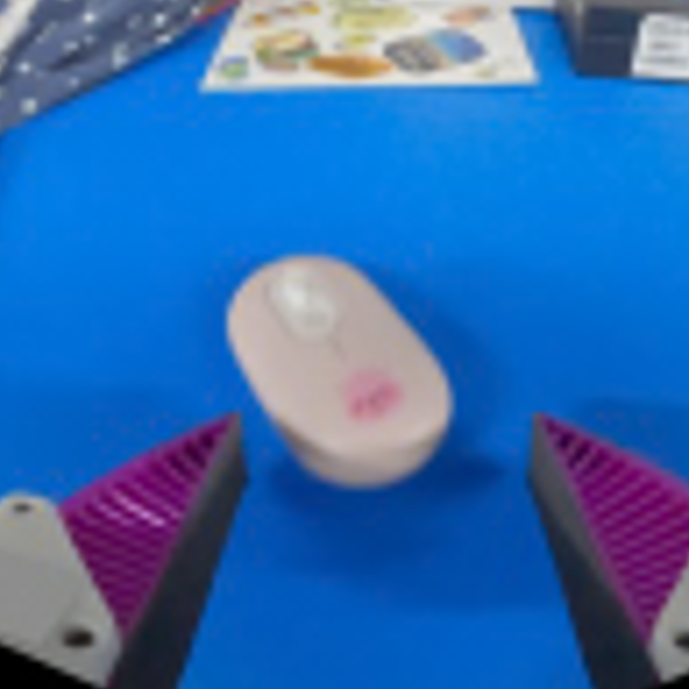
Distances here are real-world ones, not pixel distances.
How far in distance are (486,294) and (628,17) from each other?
20.9 centimetres

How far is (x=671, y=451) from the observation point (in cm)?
21.1

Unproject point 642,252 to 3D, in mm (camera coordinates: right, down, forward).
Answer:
(138, -37, 264)

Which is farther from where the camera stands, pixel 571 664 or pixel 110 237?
pixel 110 237

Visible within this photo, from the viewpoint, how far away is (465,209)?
28.9 cm

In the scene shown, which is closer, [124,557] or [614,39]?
[124,557]

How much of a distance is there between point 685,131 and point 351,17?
0.250 m

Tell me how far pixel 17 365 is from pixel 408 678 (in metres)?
0.202

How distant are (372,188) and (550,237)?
9.1cm

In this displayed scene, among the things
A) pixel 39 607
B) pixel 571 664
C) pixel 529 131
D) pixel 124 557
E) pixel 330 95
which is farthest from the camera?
pixel 330 95

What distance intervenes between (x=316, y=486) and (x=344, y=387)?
42mm

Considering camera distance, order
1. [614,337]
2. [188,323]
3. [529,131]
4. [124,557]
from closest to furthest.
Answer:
1. [124,557]
2. [614,337]
3. [188,323]
4. [529,131]

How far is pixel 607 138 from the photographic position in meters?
0.312

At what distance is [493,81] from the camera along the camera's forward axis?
347mm

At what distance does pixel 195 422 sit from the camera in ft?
0.772

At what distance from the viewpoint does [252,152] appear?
0.325 m

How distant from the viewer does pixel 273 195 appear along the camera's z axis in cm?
30.4

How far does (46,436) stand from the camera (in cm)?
23.3

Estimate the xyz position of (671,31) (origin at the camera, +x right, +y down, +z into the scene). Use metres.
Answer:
(0.204, -0.182, 0.309)

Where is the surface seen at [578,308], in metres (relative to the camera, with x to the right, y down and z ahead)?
(0.098, -0.012, 0.251)

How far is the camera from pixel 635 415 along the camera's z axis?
0.221 meters

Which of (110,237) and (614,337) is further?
(110,237)

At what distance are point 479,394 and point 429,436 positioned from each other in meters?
0.045
